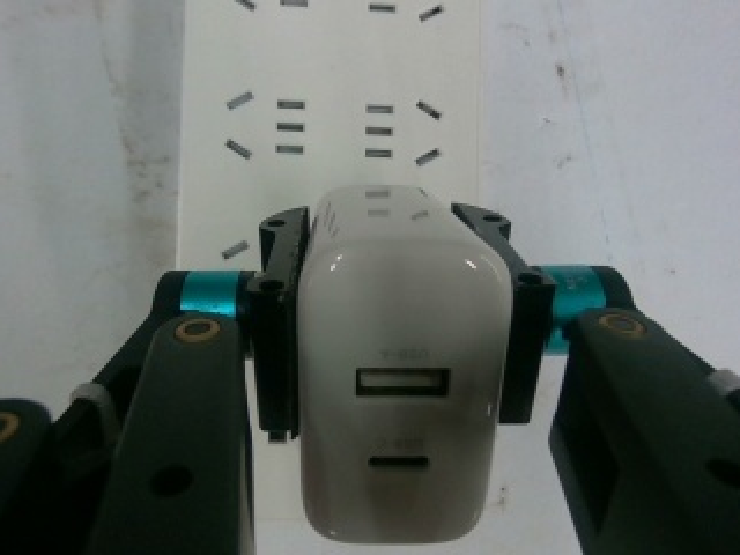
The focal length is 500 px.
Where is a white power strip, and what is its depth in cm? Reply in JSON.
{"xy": [334, 84], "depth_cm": 14.2}
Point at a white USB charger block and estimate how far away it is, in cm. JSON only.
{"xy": [405, 294], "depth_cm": 7.6}
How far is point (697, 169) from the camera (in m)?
0.181
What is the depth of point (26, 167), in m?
0.164
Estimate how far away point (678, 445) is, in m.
0.054
